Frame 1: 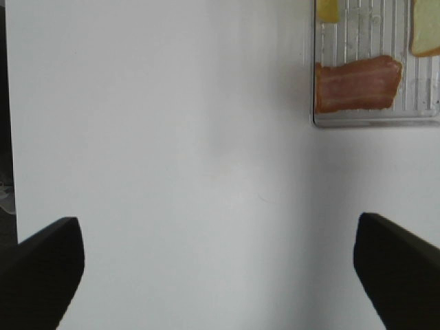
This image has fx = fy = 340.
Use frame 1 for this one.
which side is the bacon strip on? right
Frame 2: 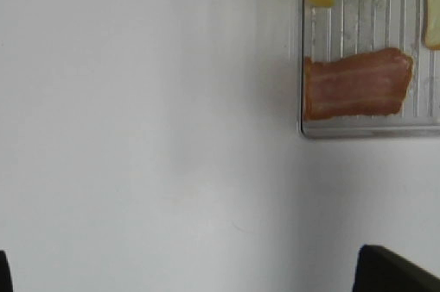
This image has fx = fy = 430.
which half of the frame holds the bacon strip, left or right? right
